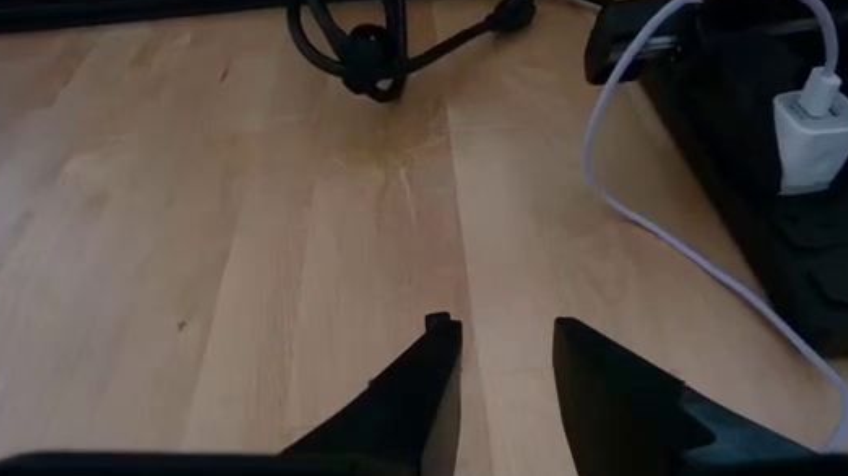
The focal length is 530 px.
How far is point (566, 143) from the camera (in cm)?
34.5
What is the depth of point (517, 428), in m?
0.222
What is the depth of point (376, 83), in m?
0.348
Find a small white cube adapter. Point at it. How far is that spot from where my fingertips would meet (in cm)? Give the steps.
Where the fingertips would meet: at (503, 339), depth ≈ 11.0 cm
Small white cube adapter: at (819, 121), depth ≈ 23.6 cm
Forward = object depth - fingertip depth = 23.6 - 11.0 = 12.6 cm
Right of the fingertips ≈ 15.5 cm
Down from the fingertips ≈ -7.6 cm
Total distance = √(forward² + right² + down²) = √(12.6² + 15.5² + (-7.6)²) = 21.4 cm
